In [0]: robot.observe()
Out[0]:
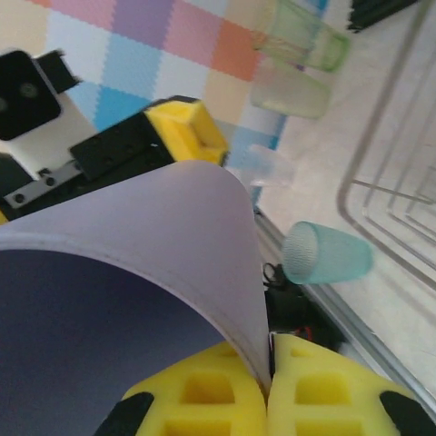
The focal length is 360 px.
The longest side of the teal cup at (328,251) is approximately 12 cm.
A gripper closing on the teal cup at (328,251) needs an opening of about 7 cm.
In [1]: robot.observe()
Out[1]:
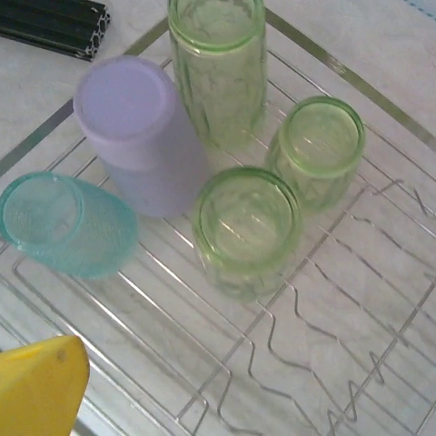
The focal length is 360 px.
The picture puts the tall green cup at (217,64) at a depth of 22 cm.
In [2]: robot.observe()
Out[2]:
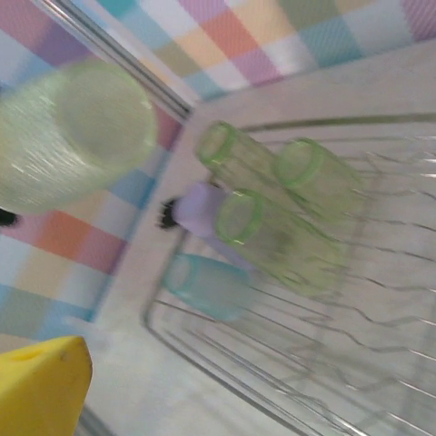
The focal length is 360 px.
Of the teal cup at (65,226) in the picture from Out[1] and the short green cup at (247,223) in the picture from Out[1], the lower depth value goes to the short green cup.
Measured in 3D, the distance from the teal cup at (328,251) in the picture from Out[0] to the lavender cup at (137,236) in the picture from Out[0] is 36 cm.
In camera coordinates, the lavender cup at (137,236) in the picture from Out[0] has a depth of 7 cm.
